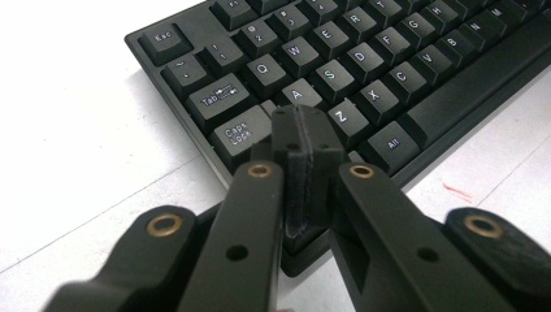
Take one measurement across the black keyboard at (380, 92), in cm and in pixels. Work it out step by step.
True span ≈ 16.5 cm
Edge pixels: (160, 92), (513, 92)
Apparent span = 513 − 160 = 353 px
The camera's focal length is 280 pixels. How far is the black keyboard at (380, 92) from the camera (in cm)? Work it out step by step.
Distance from the camera = focal length × true span ÷ apparent span = 280 × 16.5 ÷ 353 = 13.1 cm
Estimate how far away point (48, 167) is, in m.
0.118
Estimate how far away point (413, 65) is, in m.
0.135
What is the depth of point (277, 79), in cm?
12.0
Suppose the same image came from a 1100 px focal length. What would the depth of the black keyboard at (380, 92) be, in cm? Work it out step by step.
Distance from the camera = focal length × true span ÷ apparent span = 1100 × 16.5 ÷ 353 = 51.4 cm
